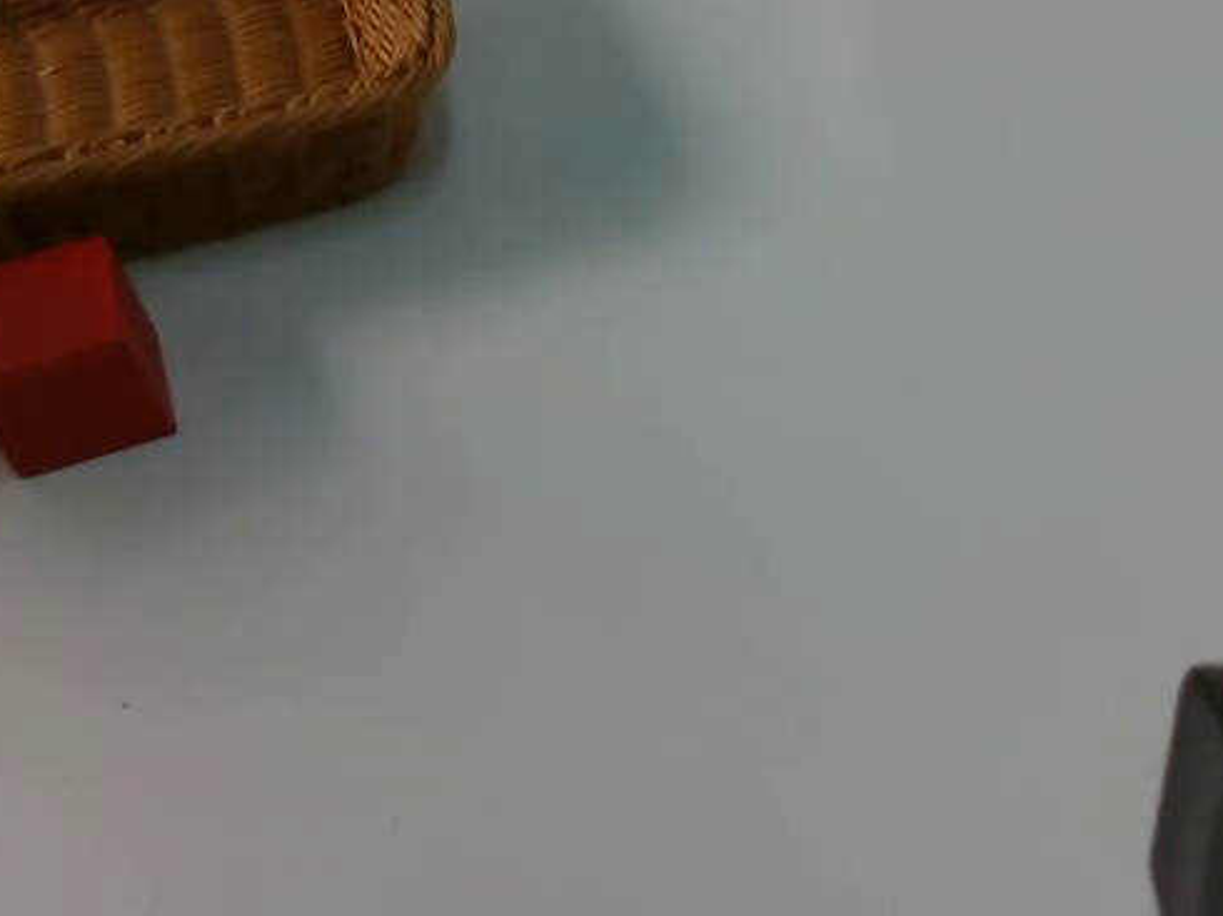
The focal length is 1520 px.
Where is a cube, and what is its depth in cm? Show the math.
Position in the image: (66, 355)
Edges: (25, 258), (89, 460)
Apparent span = √((89 - 25)² + (460 - 258)²) = 212 px
Real span ≈ 6.7 cm
Depth = focal length × real span / apparent span = 1520 × 6.7 / 212 = 48.0 cm
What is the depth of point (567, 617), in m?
0.446
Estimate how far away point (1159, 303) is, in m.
0.515
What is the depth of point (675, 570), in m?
0.455
